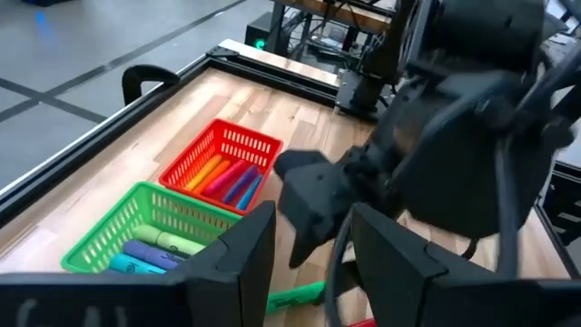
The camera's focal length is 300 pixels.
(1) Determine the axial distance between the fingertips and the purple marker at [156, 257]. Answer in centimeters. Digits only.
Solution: 15.9
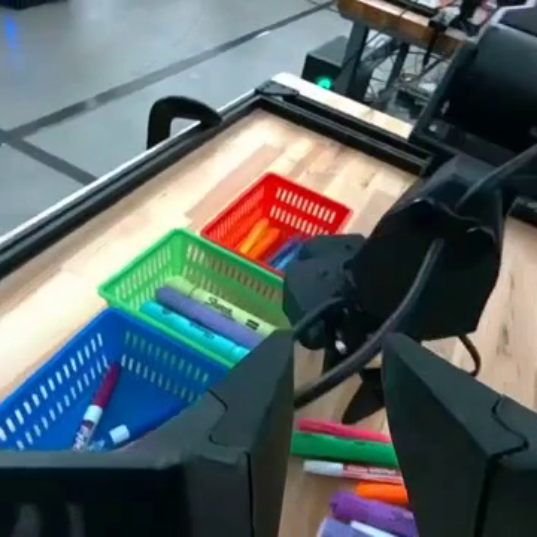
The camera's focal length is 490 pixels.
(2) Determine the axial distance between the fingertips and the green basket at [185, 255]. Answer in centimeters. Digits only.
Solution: 34.7
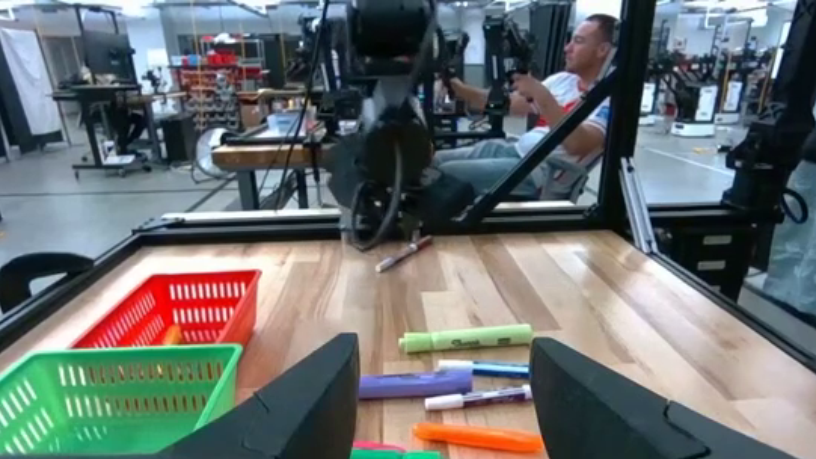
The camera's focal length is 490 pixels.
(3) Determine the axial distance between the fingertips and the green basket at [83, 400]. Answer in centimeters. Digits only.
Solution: 20.6
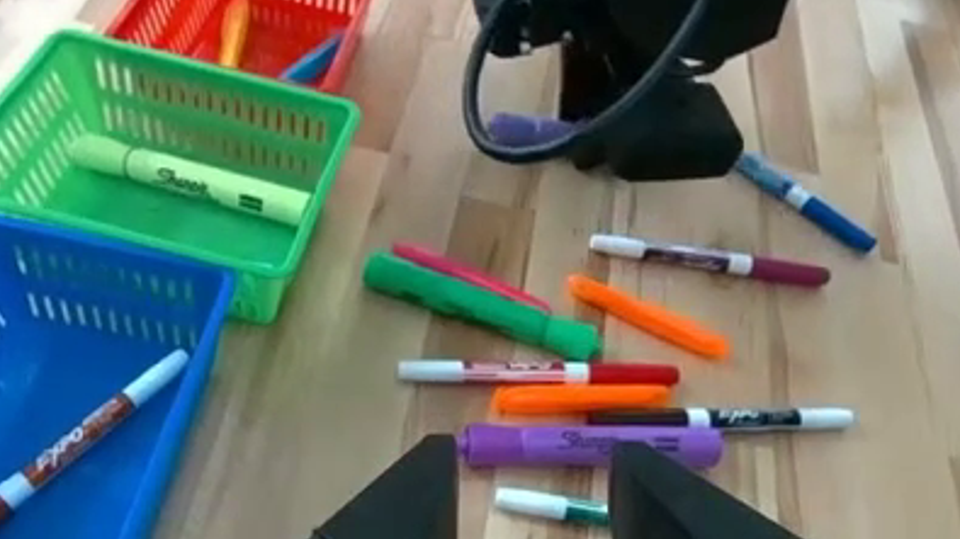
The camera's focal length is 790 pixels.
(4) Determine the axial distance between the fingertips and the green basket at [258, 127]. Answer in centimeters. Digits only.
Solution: 31.5
